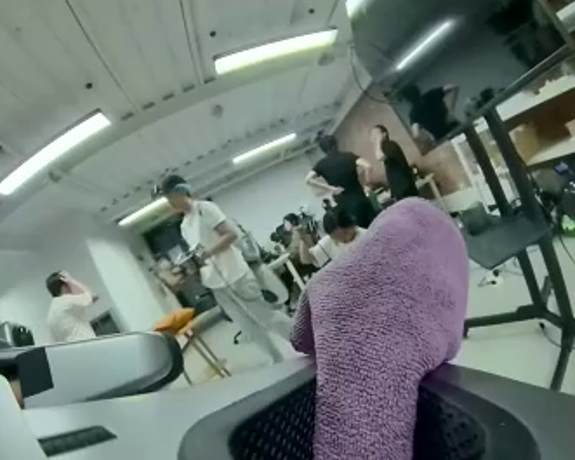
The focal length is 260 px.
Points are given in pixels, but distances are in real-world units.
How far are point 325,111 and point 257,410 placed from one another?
5.598 meters

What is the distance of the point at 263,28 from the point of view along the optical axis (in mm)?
2403

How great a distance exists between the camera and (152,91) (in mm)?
2665

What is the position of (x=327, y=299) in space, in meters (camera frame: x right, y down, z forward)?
(0.014, 0.026, 0.095)

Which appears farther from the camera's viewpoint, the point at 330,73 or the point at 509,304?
the point at 330,73

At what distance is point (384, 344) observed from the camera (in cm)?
8.0

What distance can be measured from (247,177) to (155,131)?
2.134 meters

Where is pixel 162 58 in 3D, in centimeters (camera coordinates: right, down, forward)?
(-128.4, -159.7, 228.2)

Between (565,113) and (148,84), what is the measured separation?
13.341 feet

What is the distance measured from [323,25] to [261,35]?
2.519 ft

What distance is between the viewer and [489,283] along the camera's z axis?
1.406 meters

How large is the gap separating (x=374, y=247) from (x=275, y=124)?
5.269 meters

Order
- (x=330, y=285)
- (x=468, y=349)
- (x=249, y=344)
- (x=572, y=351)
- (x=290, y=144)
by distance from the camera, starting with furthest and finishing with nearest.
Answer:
(x=290, y=144), (x=249, y=344), (x=468, y=349), (x=572, y=351), (x=330, y=285)

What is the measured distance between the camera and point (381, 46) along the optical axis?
2.780ft

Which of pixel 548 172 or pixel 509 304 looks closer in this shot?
pixel 509 304

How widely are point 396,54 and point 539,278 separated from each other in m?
1.492

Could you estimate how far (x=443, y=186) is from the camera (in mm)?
3380

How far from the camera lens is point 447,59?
47.9cm

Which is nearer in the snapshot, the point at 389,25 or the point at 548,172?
the point at 389,25

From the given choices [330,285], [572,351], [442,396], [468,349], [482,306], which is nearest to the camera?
[442,396]

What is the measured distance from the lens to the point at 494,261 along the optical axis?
0.583 metres

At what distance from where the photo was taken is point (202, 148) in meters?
4.590

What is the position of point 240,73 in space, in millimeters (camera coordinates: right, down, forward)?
(-638, -1838, 2959)
